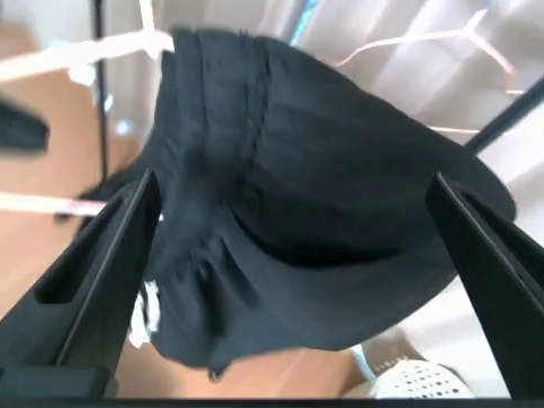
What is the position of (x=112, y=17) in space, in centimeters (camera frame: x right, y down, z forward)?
(-45.4, -53.1, 102.3)

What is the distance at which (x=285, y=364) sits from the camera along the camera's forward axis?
124.5 cm

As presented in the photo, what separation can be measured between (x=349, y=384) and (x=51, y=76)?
173.5 centimetres

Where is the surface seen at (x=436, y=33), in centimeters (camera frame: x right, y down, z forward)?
(24.9, -25.7, 54.9)

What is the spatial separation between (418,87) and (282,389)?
102.0 centimetres

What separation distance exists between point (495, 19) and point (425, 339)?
2.710 ft

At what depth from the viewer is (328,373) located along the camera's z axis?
1283 millimetres

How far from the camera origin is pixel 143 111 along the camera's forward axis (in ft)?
4.082

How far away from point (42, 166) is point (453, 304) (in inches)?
55.60

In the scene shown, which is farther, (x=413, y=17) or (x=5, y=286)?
(x=5, y=286)

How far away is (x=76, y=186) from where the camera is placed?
132.8 centimetres

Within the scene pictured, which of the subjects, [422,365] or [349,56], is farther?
[422,365]

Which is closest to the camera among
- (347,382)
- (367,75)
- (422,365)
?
(367,75)

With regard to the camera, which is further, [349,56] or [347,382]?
[347,382]

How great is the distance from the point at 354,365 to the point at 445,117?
3.360 ft

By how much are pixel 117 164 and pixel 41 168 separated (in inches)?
10.36

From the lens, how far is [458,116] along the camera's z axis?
24.02 inches

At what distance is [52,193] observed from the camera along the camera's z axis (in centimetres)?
128.1

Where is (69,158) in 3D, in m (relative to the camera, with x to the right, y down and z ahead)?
(-0.778, -0.176, 1.381)

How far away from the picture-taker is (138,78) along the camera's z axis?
1138 millimetres

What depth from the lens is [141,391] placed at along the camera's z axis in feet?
3.464

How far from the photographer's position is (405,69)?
2.012 feet

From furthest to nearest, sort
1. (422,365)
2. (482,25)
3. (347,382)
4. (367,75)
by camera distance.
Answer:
(347,382), (422,365), (367,75), (482,25)
